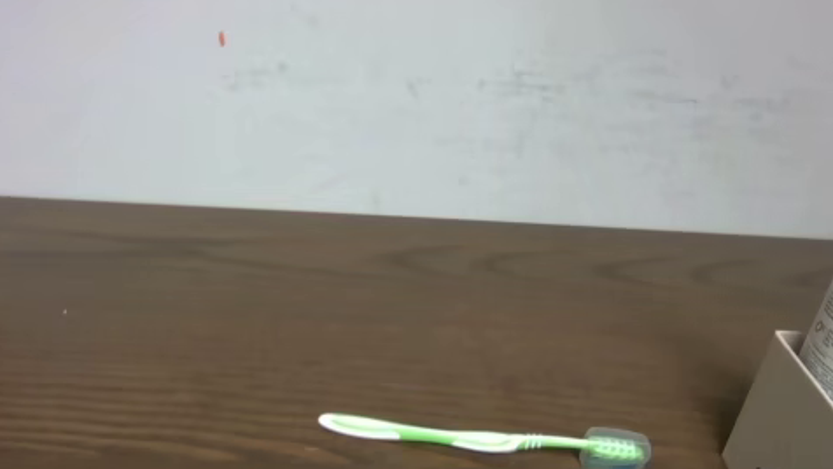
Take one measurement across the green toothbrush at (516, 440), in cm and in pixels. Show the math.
Actual size ≈ 19.4 cm
Endpoints: (319, 418), (649, 455)
Size in the image = √((649 − 319)² + (455 − 418)²) = 332 px
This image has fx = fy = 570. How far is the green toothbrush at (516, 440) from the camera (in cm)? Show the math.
Distance from the camera = focal length × actual size ÷ size in the image = 570 × 19.4 ÷ 332 = 33.3 cm
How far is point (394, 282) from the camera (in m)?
0.496
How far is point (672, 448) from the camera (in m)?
0.346
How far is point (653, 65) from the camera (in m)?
0.538
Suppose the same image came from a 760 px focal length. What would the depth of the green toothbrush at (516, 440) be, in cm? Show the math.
Distance from the camera = focal length × actual size ÷ size in the image = 760 × 19.4 ÷ 332 = 44.4 cm
